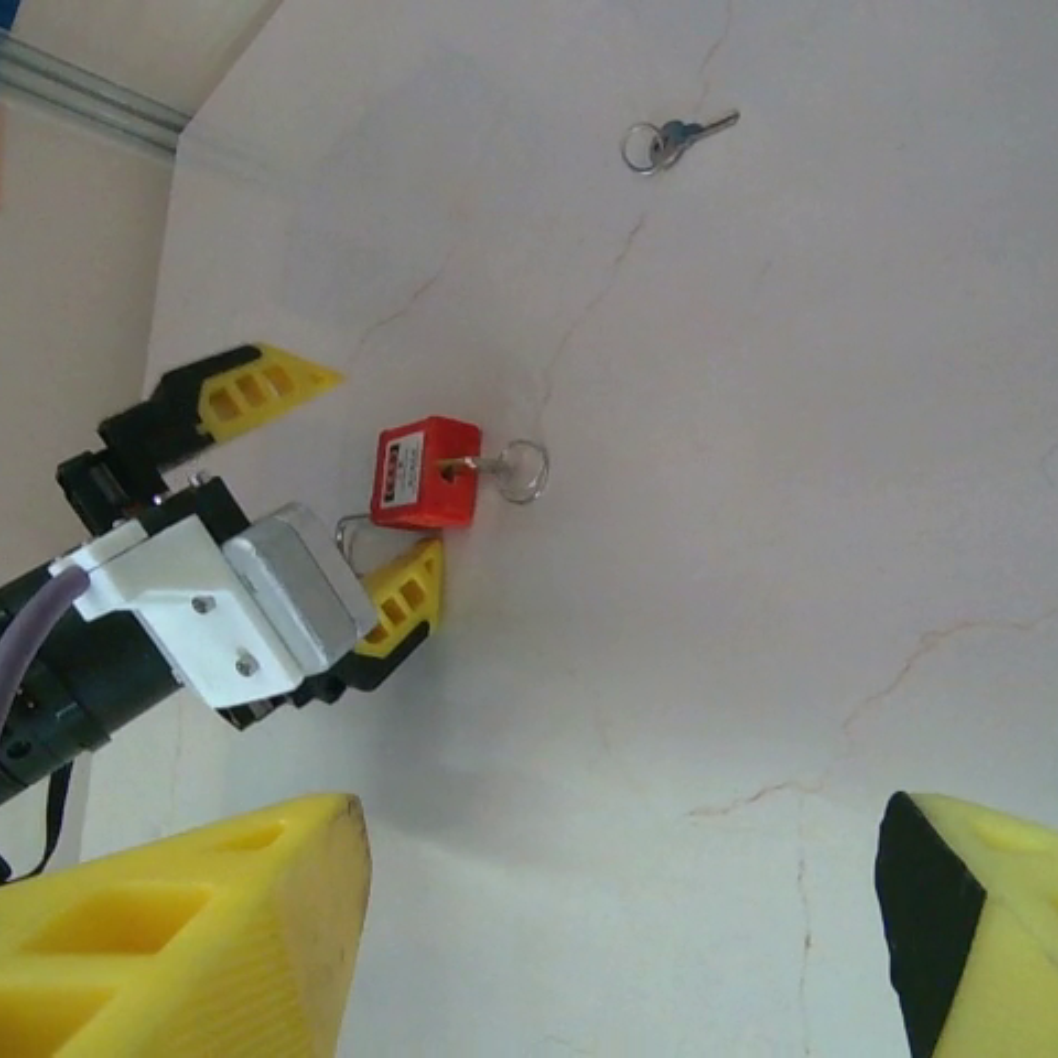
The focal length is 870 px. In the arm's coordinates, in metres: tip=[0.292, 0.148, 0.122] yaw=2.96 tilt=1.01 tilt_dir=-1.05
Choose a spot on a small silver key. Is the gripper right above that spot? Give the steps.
Small silver key: at (671, 137)
Where the gripper would land: (1035, 793)
Error right in the image: about -0.090 m
Error up in the image: about 0.196 m
Image right, in the arm's axes = (cos(yaw), sin(yaw)) = (cos(2.96), sin(2.96)) = (-0.984, 0.181)
Image up, in the arm's axes = (-sin(yaw), cos(yaw)) = (-0.181, -0.984)
Move = error right * image right + error up * image up = -0.090 * (-0.984, 0.181) + 0.196 * (-0.181, -0.984) = (0.053, -0.209) m
Target = tip + move = (0.292, 0.148) + (0.053, -0.209) = (0.345, -0.061) m
Length of the move = sqrt(0.053^2 + (-0.209)^2) = 0.216 m
Lined up (within 0.02 m)? 0.216 >= 0.02, so no
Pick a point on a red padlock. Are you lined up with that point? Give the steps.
Red padlock: at (422, 494)
Where the gripper would land: (1035, 793)
Error right in the image: about -0.199 m
Error up in the image: about 0.097 m
Image right, in the arm's axes = (cos(yaw), sin(yaw)) = (cos(2.96), sin(2.96)) = (-0.984, 0.181)
Image up, in the arm's axes = (-sin(yaw), cos(yaw)) = (-0.181, -0.984)
Move = error right * image right + error up * image up = -0.199 * (-0.984, 0.181) + 0.097 * (-0.181, -0.984) = (0.178, -0.131) m
Target = tip + move = (0.292, 0.148) + (0.178, -0.131) = (0.470, 0.017) m
Length of the move = sqrt(0.178^2 + (-0.131)^2) = 0.221 m
Lined up (within 0.02 m)? 0.221 >= 0.02, so no
